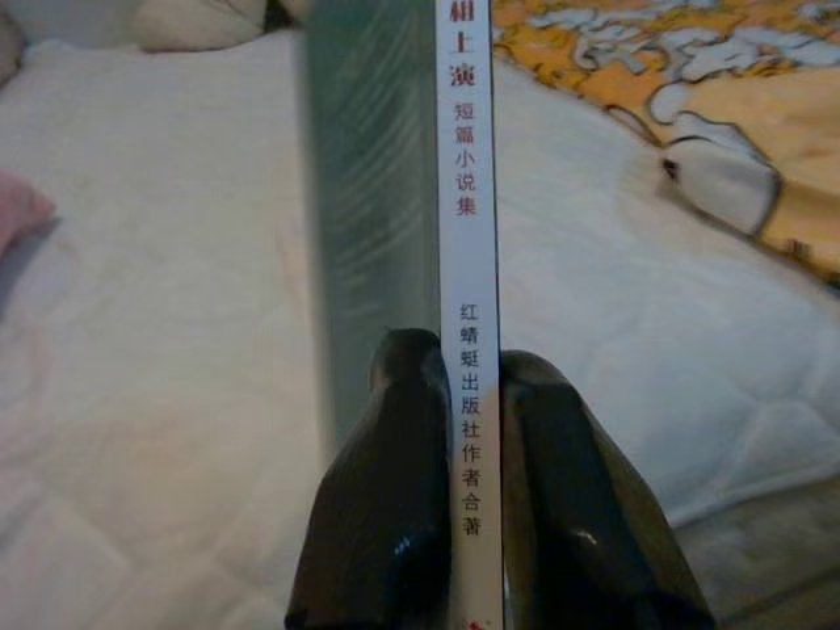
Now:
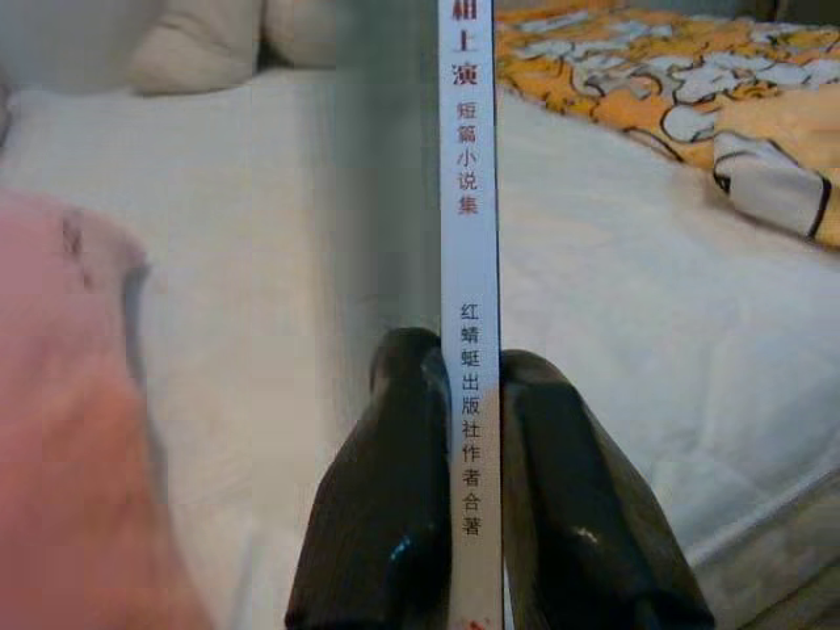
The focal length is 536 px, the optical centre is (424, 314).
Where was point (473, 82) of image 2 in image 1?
moved
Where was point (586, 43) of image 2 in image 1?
[611, 13]
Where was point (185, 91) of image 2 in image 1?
[184, 48]
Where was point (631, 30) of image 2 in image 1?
[667, 1]
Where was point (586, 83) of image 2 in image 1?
[584, 55]
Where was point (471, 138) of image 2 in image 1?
moved
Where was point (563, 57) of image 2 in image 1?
[580, 26]
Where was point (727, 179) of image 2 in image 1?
[675, 165]
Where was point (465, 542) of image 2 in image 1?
moved
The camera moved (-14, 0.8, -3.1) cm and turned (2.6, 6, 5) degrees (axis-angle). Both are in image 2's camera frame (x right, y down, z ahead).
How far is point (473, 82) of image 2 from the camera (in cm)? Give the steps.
In image 1: it moved, so can't triangulate
Depth by eye ≈ 8.3 cm
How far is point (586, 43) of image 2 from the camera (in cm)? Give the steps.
In image 1: (611, 13)
Lens distortion: small
With the camera's turn undone = (611, 13) rotated by (-2.6, -6, -5) degrees = (522, 40)
Disparity in x = 522 − 586 = -64 px
Pixels from centre = 522 − 424 = 98 px
Depth = (focal length × move right − pixels from centre × move ahead) ÷ disparity = (536 × (-14) − 98 × (-3.1)) ÷ (-64) = (-7504 − (-303.8)) ÷ (-64) = -7200.2 ÷ (-64) = 112.5 cm
